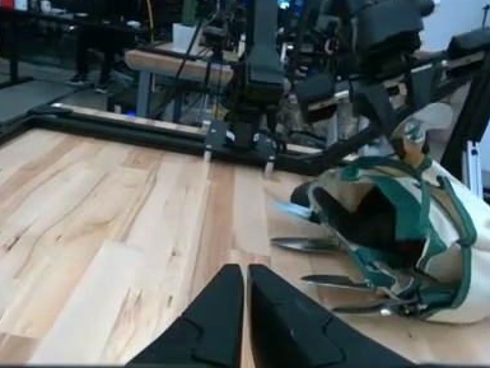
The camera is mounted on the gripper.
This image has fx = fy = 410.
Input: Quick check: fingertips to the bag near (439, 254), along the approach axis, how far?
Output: roughly 9.3 in
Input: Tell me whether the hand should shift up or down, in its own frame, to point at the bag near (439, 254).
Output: down
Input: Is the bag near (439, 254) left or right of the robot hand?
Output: right
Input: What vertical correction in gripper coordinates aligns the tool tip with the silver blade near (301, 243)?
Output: down 6.1 in
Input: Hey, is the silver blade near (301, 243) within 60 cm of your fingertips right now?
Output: yes
